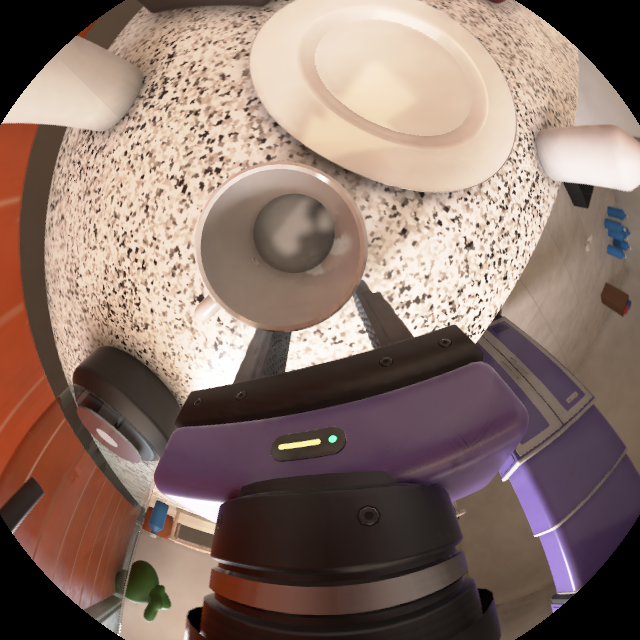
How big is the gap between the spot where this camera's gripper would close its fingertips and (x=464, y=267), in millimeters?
153

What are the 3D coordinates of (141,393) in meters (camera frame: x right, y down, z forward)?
(-0.219, 0.090, 0.206)

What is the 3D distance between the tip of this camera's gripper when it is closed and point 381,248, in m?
0.07

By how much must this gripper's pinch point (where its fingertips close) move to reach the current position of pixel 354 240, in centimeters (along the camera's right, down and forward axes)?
(1.6, -2.5, -8.2)

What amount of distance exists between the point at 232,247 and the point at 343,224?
7.0 centimetres

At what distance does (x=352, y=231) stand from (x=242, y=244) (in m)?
0.08

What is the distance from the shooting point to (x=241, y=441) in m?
0.05

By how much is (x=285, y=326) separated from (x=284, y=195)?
11.3 centimetres

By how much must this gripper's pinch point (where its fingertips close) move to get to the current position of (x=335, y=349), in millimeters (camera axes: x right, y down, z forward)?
(16, 44, 46)

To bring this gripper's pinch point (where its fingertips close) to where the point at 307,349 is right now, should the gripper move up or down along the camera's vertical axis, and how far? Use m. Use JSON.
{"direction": "down", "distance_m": 0.043}

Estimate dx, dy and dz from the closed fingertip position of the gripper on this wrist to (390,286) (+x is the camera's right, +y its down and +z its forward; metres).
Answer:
(0.065, -0.018, 0.017)

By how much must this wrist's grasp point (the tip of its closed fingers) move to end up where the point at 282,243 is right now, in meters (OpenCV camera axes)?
(-0.031, -0.050, -0.009)

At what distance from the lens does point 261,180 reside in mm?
93

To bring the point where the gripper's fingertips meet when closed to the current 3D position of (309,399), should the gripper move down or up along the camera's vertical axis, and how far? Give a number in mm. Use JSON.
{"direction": "down", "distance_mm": 36}

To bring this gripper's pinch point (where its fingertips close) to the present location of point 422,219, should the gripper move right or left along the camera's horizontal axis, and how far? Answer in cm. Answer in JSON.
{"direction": "right", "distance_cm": 9.1}

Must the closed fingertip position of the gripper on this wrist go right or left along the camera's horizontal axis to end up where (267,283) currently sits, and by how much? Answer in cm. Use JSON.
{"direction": "left", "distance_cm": 3.7}

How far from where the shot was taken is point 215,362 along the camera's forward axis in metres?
0.24

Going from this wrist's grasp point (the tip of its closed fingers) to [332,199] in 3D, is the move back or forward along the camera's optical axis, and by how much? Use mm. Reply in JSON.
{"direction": "back", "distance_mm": 79}

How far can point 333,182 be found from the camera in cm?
8.0

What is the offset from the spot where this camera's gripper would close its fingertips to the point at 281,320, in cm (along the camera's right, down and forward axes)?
(-2.0, 1.3, -7.0)
